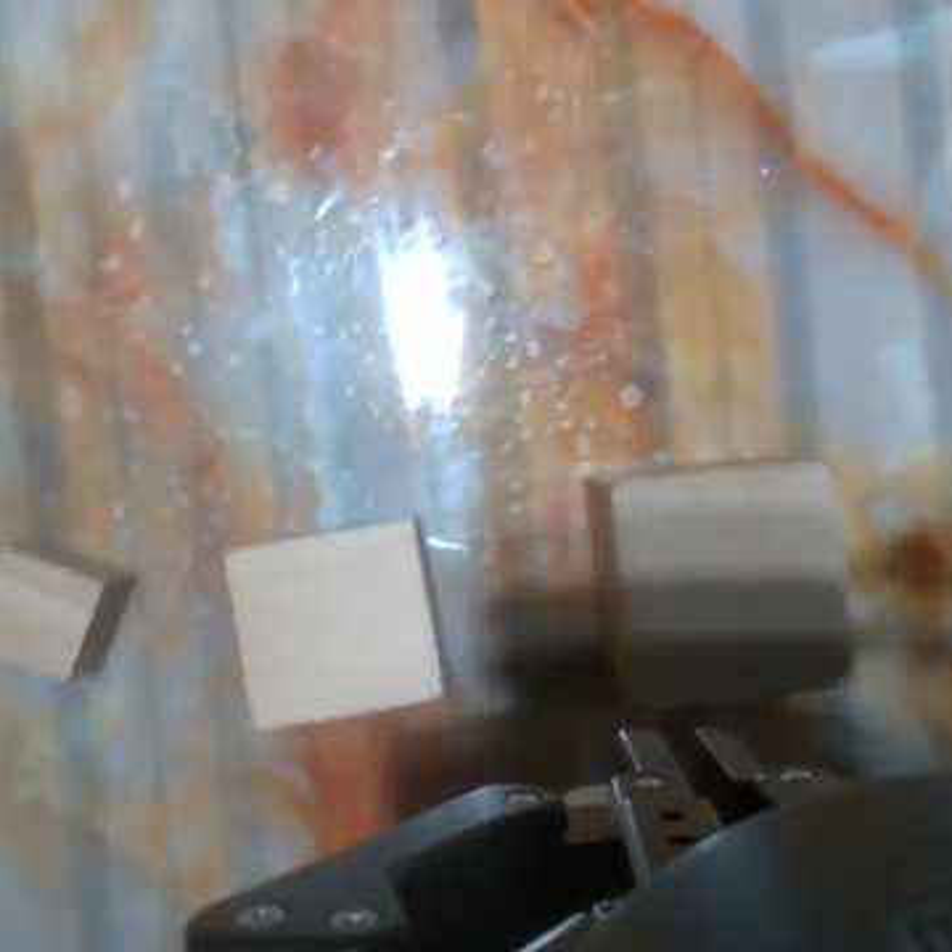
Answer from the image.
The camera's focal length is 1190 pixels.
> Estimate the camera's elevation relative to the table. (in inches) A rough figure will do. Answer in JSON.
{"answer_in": 14}
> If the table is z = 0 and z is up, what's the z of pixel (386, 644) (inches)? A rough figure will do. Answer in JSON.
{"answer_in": 2}
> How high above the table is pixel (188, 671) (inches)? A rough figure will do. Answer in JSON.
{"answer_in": 0}
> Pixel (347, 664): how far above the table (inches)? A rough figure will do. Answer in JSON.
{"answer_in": 2}
